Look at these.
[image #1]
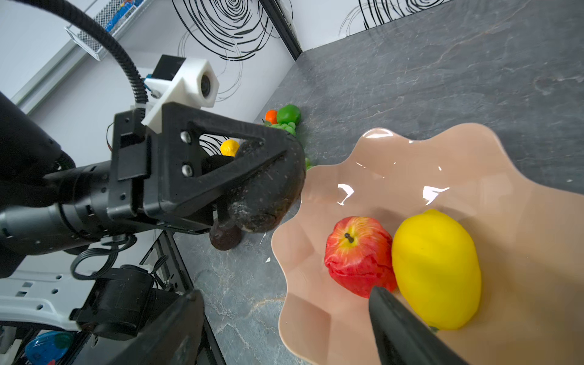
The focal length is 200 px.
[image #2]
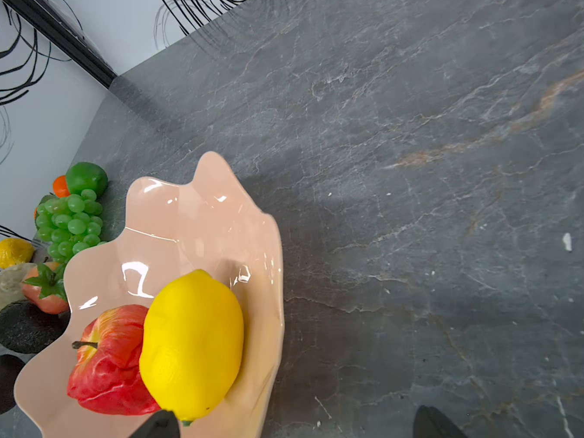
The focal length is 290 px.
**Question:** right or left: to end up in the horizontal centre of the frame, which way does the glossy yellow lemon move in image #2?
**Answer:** right

